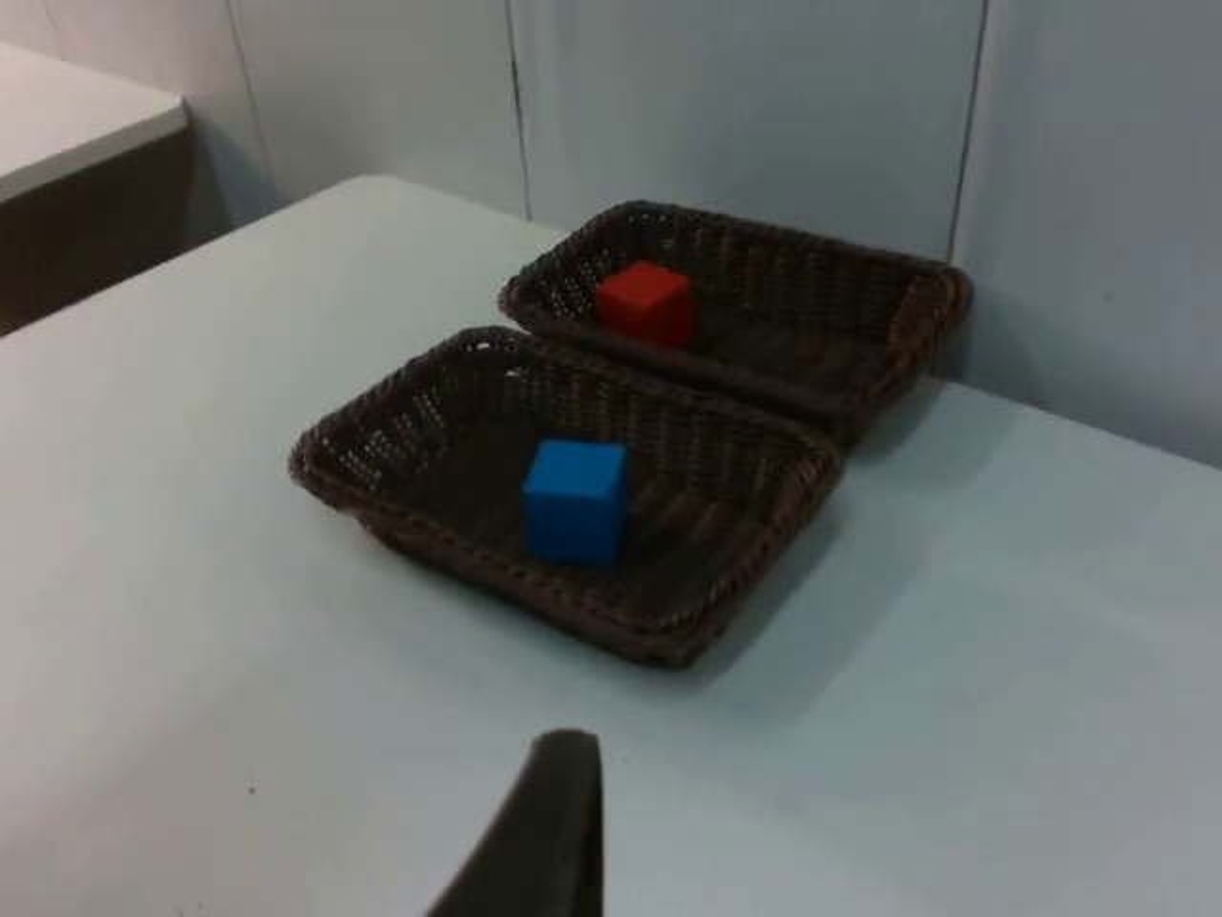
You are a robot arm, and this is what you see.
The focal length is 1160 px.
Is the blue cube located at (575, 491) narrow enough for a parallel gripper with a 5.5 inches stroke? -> yes
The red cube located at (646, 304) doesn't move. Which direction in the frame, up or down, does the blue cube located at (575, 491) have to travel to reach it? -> up
